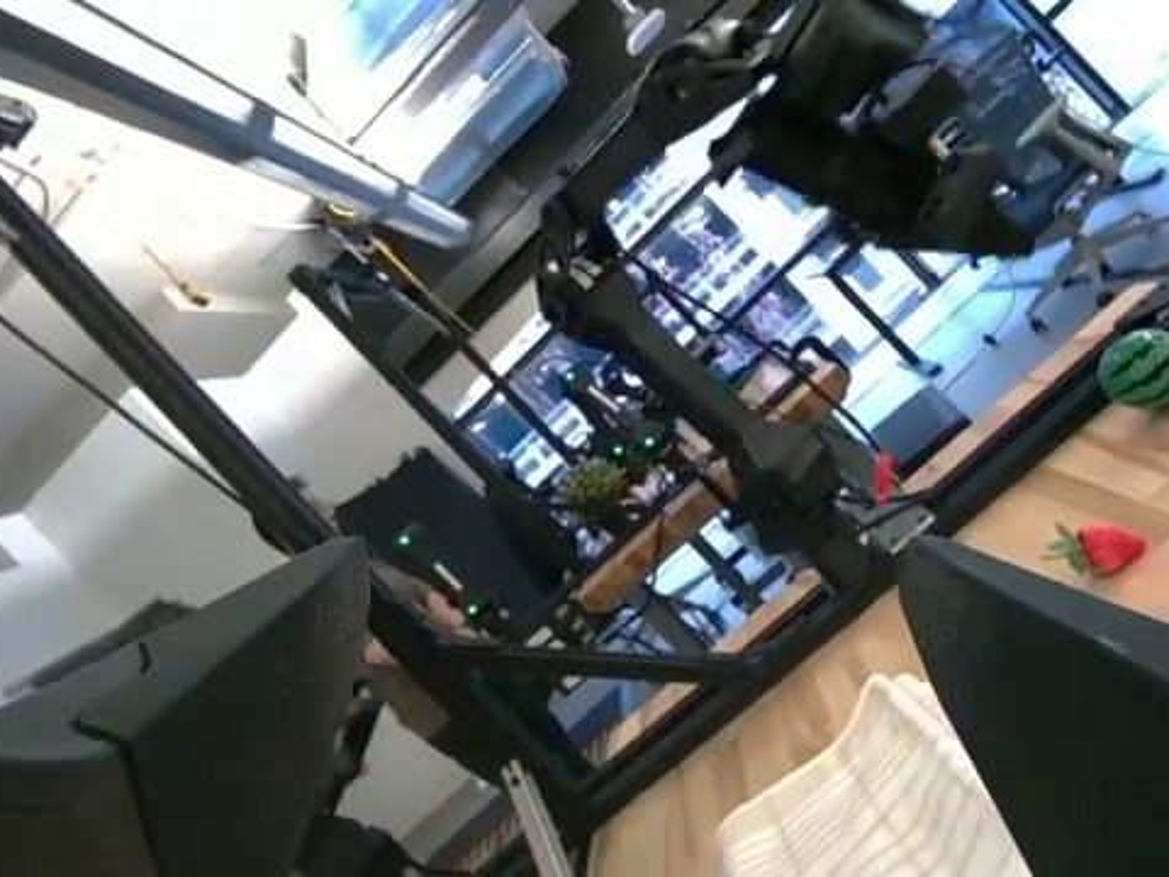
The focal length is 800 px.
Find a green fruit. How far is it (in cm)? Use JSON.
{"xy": [1148, 369], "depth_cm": 57.8}
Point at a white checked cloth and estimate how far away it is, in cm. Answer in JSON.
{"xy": [882, 812], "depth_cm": 45.1}
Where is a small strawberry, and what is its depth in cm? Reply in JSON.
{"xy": [1104, 546], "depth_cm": 49.0}
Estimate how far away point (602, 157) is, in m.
0.605
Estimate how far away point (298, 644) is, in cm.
8.3
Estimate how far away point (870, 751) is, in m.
0.501
